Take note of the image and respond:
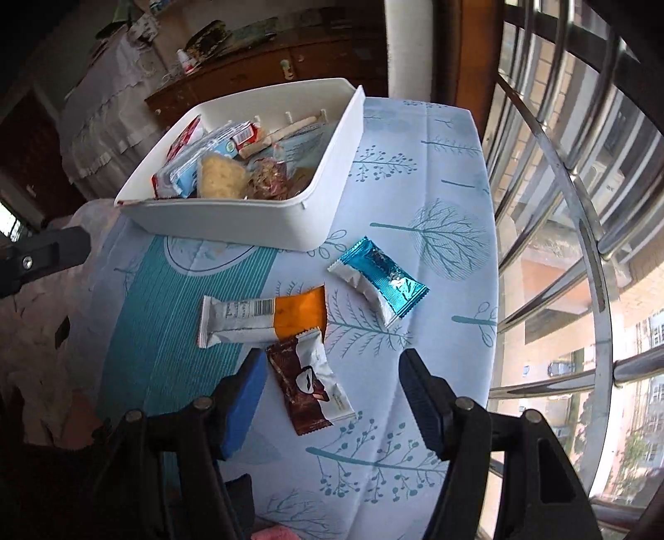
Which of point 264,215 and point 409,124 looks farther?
point 409,124

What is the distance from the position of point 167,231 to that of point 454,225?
1.166 ft

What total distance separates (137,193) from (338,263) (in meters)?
0.326

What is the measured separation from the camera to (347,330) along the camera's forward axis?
8.52 inches

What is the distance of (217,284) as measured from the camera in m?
0.258

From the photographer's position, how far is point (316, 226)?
21.6 centimetres

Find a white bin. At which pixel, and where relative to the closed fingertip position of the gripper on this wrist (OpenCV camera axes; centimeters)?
(232,232), offset (-10.3, -9.1, 11.1)

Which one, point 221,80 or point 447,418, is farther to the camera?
point 221,80

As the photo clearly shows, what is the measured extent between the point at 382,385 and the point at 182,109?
133.7 centimetres

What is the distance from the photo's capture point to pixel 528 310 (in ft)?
0.908

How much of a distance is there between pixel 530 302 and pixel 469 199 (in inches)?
6.63

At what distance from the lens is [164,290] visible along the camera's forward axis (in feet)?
0.887

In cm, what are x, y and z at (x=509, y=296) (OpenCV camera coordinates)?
(53.4, 3.0, 63.3)

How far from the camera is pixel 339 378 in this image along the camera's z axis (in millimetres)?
201

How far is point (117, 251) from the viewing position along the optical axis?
0.330 meters

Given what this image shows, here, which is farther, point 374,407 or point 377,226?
point 377,226

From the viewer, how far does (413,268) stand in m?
0.229

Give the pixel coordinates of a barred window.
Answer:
(581, 187)

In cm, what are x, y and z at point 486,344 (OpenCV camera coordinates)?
(13.3, 5.1, 18.8)
